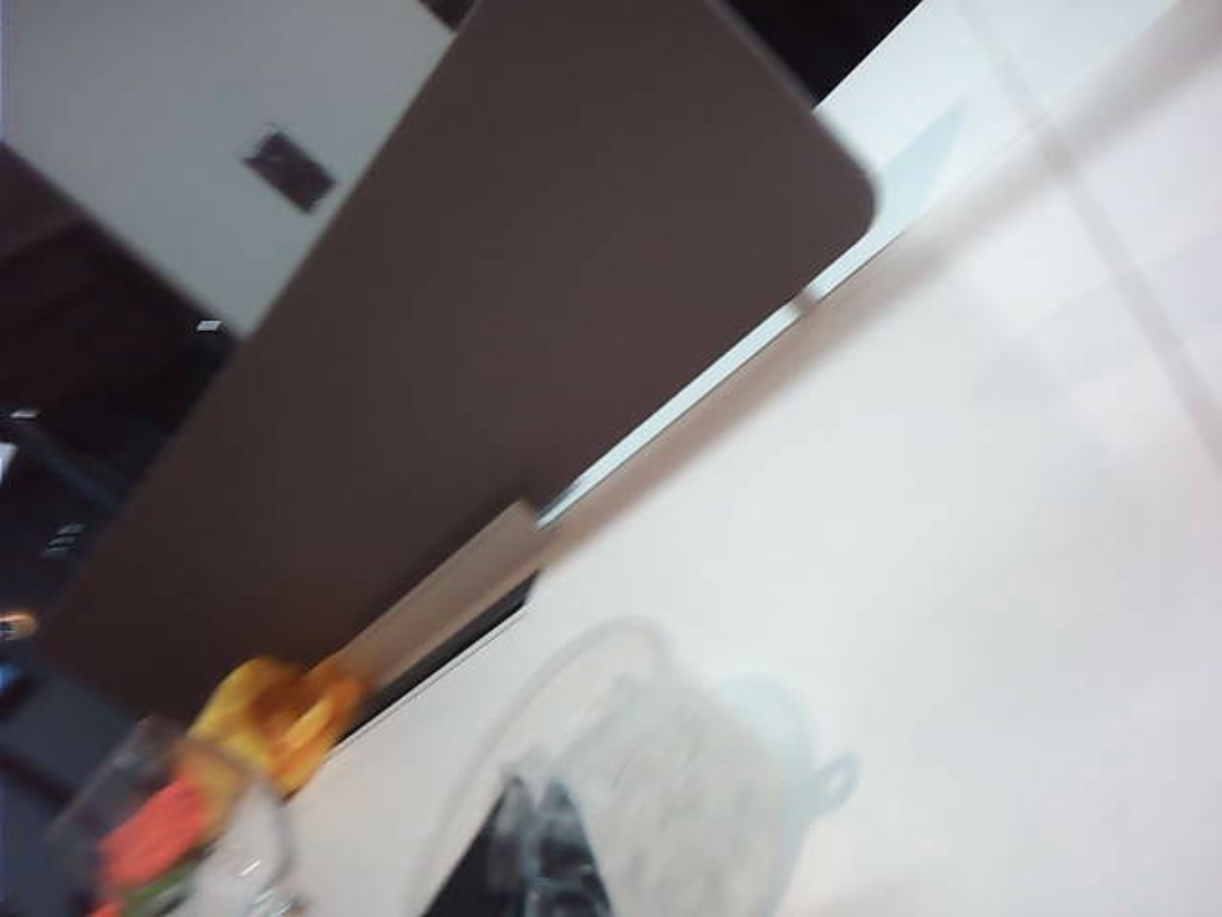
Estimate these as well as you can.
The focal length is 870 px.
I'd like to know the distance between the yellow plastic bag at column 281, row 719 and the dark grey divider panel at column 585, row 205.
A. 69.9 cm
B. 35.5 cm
A
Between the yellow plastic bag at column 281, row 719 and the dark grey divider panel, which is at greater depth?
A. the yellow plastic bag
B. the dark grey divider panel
A
